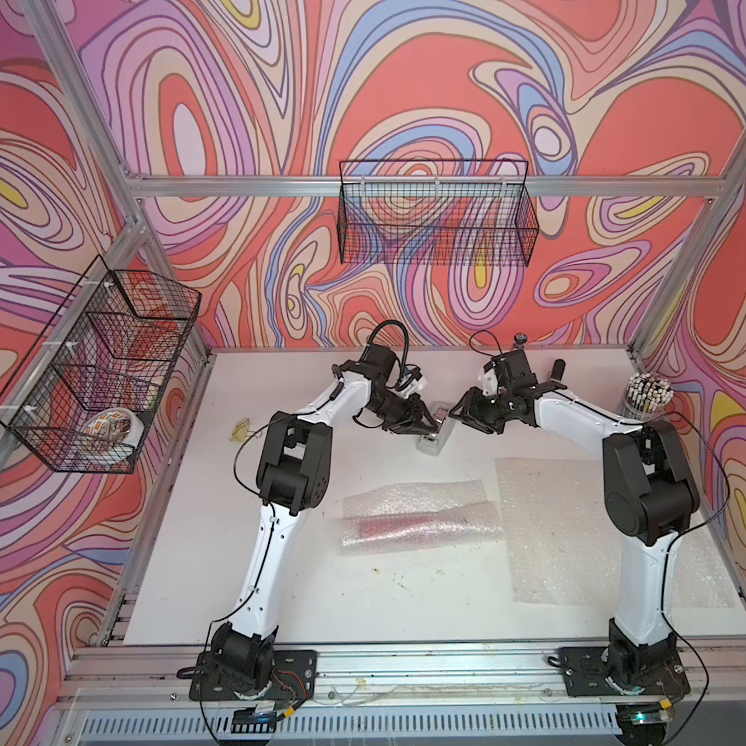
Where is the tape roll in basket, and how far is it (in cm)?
(122, 424), 73.0 cm
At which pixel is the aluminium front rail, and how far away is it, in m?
(508, 697), 0.734 m
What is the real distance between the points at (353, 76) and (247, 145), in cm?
23.7
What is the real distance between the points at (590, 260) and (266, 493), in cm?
89.1
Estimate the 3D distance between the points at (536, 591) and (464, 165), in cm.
83.3
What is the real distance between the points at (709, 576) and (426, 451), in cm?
58.1
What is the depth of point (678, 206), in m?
0.968
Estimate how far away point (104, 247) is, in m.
0.866
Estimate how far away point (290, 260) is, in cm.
106.2
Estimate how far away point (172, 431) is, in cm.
111.6
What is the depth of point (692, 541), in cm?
88.9
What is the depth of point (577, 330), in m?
1.237
